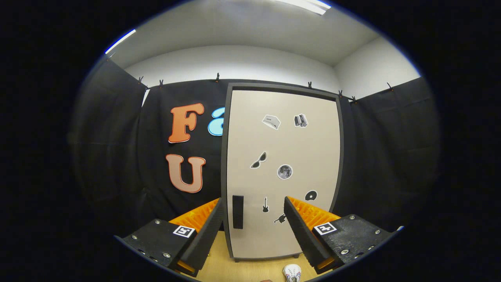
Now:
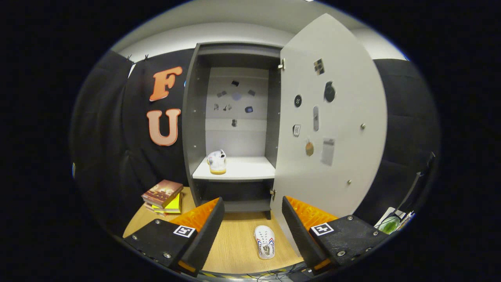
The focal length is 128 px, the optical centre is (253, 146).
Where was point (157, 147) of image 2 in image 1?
[179, 191]
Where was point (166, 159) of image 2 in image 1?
[190, 204]
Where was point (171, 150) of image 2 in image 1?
[195, 197]
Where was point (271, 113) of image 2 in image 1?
hidden
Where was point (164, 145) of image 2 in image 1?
[188, 191]
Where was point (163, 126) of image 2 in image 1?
[185, 173]
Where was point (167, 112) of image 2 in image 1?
[190, 159]
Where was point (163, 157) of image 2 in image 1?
[186, 201]
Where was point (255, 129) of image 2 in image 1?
hidden
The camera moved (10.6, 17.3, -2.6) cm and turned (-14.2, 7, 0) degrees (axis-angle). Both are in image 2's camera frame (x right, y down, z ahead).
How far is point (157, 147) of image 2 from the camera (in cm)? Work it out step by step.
Same point in image 1: (179, 191)
Lens distortion: too large to triangulate
Depth: about 75.0 cm
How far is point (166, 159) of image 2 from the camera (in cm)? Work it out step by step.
Same point in image 1: (190, 204)
Lens distortion: too large to triangulate
Depth: about 78.2 cm
